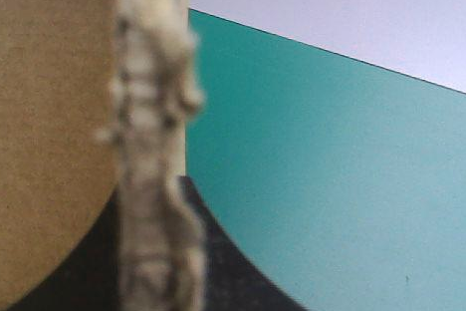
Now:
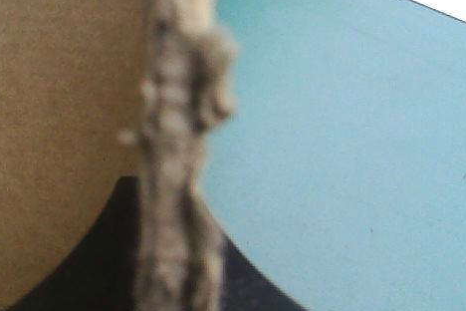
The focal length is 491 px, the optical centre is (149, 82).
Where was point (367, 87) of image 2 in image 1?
[401, 155]
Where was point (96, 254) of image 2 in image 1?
on the gripper
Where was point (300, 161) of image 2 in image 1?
[340, 219]
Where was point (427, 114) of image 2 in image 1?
[458, 176]
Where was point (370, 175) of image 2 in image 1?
[406, 230]
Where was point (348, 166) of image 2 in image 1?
[384, 223]
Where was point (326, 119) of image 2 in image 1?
[363, 183]
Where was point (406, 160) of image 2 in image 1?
[439, 217]
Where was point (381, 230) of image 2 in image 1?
[417, 278]
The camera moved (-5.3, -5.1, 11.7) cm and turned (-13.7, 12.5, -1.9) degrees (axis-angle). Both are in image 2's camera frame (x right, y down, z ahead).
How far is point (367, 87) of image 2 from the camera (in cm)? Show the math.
Same point in image 1: (401, 155)
Lens distortion: small
Without the rotation = (401, 155) rotated by (13.7, -12.5, 1.9) degrees = (275, 41)
Shift in x = 275 - 367 = -92 px
Pixels from centre = 275 - 149 = 126 px
Depth = (focal length × move right - pixels from centre × move ahead) / shift = (491 × (-5.3) - 126 × 11.7) / (-92) = (-2602.3 - 1474.2) / (-92) = -4076.5 / (-92) = 44.3 cm
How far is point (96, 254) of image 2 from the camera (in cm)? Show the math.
Same point in image 1: it moves with the camera, so can't triangulate
Estimated depth ≈ 8.3 cm
